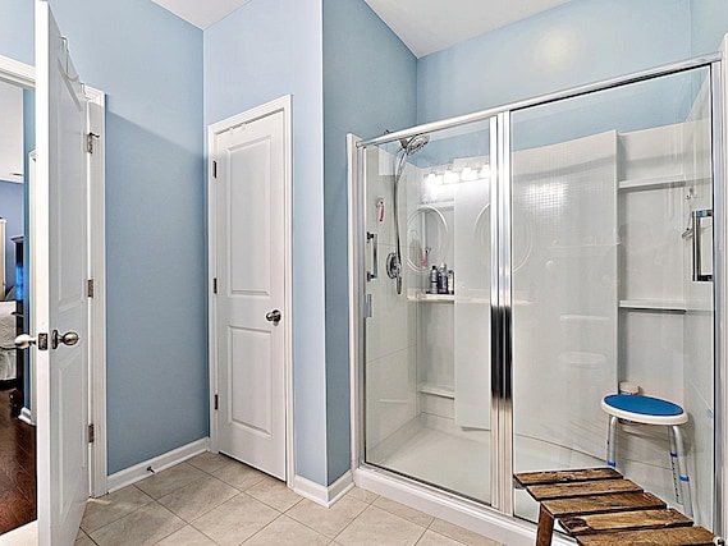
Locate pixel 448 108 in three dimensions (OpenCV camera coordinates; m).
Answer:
(0.60, -1.17, 2.91)

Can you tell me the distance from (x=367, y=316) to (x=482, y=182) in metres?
0.94

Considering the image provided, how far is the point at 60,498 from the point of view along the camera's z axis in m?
1.40

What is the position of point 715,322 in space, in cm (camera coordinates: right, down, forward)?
(117, 17, 140)

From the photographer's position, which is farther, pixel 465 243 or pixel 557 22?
pixel 557 22

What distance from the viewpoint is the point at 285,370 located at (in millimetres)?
2181

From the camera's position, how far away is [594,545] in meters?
1.08

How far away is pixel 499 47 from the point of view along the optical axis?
106 inches

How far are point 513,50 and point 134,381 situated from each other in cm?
305

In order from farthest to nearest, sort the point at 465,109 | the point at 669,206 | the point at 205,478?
the point at 465,109
the point at 205,478
the point at 669,206

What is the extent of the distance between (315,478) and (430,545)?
64cm

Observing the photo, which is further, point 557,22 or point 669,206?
point 557,22

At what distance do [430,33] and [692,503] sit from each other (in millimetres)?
2832

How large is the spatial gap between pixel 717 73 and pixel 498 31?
1.63 meters

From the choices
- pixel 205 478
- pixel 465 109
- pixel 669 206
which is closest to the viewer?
pixel 669 206

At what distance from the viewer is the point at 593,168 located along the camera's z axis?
2.00 m

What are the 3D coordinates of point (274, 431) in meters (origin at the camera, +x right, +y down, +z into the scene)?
(-0.50, 0.89, 2.24)

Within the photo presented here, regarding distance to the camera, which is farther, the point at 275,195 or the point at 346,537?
the point at 275,195

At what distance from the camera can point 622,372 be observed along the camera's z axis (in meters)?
1.95

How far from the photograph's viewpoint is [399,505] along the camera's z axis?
6.65 ft

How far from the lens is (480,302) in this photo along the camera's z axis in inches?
80.4

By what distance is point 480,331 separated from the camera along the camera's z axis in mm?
2089

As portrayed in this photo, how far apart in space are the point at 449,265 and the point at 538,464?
103cm
